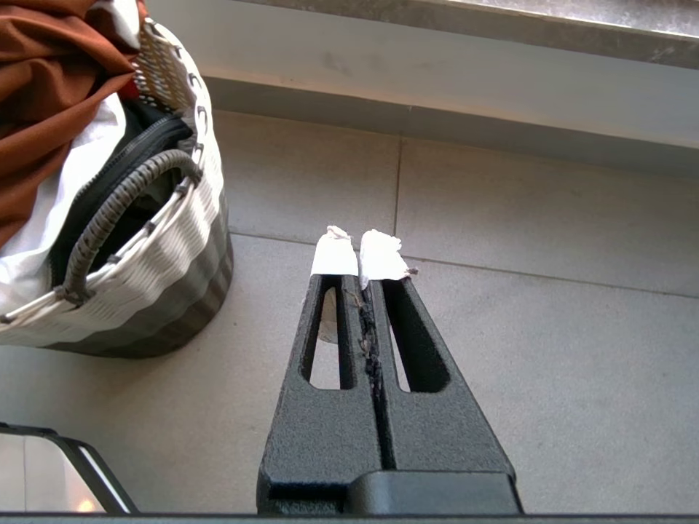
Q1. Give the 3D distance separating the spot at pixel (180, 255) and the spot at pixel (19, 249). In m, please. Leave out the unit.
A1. 0.133

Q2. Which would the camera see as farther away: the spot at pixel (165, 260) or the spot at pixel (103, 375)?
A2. spot at pixel (103, 375)

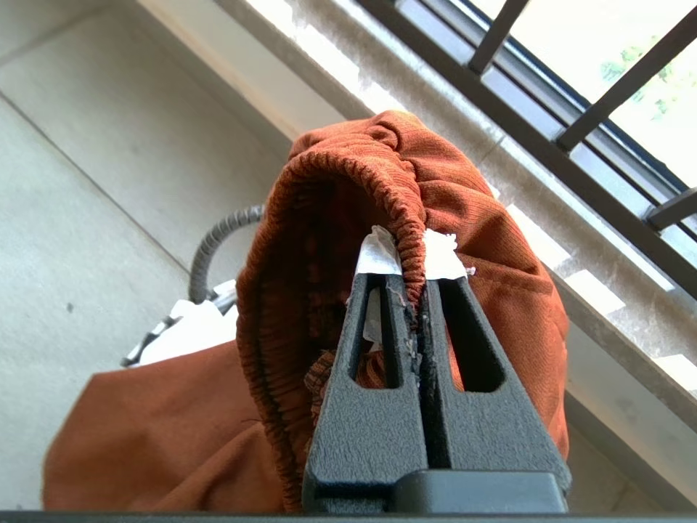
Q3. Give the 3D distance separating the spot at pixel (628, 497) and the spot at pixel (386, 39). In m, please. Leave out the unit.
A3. 0.733

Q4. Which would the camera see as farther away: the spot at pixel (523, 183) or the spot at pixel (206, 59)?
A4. spot at pixel (206, 59)

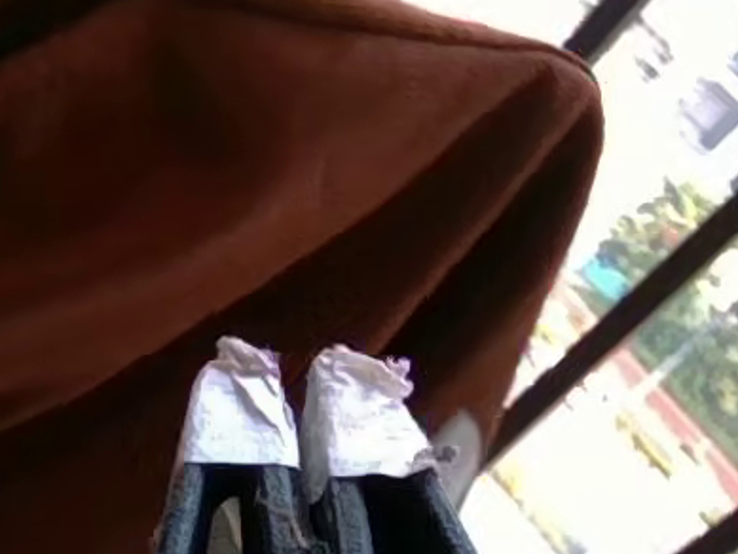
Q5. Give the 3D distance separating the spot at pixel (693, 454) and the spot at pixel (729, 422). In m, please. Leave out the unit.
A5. 0.028

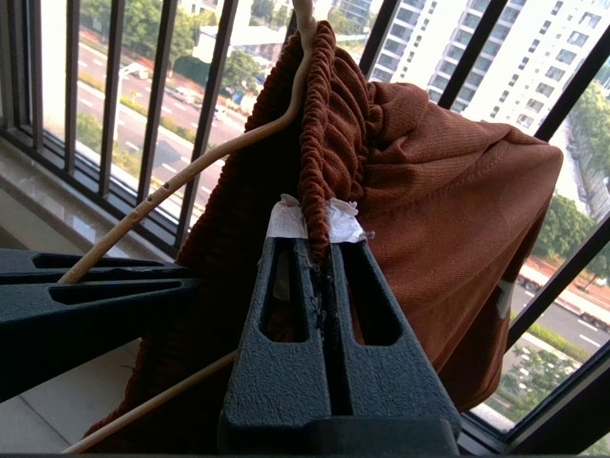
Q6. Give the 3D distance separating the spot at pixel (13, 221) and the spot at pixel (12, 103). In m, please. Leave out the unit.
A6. 0.310

